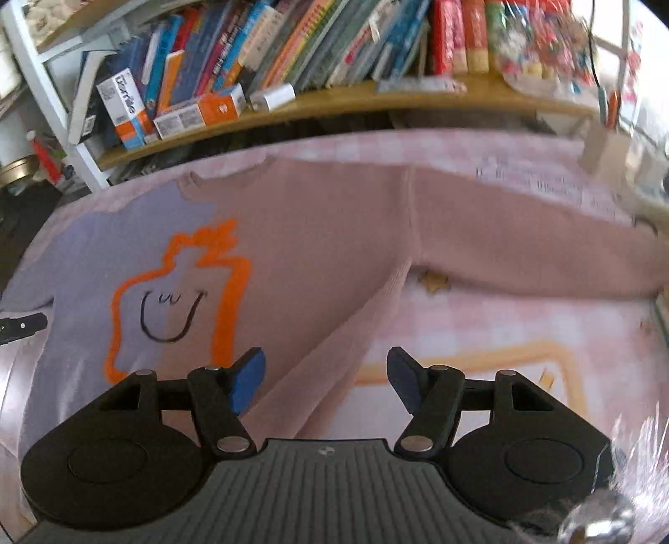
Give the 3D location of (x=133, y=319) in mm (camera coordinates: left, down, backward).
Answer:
(172, 36, -242)

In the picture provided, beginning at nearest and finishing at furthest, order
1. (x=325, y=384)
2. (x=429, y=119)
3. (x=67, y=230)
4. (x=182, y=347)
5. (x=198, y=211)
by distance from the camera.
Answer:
(x=325, y=384), (x=182, y=347), (x=198, y=211), (x=67, y=230), (x=429, y=119)

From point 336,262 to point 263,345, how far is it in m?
0.08

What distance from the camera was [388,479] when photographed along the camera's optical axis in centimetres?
4.6

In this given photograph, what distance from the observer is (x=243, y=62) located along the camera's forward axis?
38.7 cm

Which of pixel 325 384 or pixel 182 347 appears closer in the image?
pixel 325 384

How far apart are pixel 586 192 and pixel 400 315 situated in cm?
27.9

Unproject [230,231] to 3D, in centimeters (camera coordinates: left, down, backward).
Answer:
(9.0, -4.6, -28.6)

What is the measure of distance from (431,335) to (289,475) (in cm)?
17.1

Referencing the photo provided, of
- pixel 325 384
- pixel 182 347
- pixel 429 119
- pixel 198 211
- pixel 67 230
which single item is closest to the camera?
pixel 325 384

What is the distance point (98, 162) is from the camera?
45.9cm

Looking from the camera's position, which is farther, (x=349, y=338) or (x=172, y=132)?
(x=172, y=132)

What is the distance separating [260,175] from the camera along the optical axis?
33.9 centimetres

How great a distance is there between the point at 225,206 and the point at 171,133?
0.24 metres

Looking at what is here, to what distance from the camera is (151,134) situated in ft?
1.40

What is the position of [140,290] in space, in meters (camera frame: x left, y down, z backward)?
(0.175, 0.010, -0.260)

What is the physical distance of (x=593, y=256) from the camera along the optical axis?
19.9 centimetres

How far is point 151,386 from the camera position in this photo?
7.5 centimetres

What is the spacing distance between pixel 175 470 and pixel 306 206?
266mm

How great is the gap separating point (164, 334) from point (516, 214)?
1.049 feet

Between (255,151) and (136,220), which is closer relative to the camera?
(136,220)

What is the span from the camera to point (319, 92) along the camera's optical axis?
1.347ft

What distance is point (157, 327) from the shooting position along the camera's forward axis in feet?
0.77
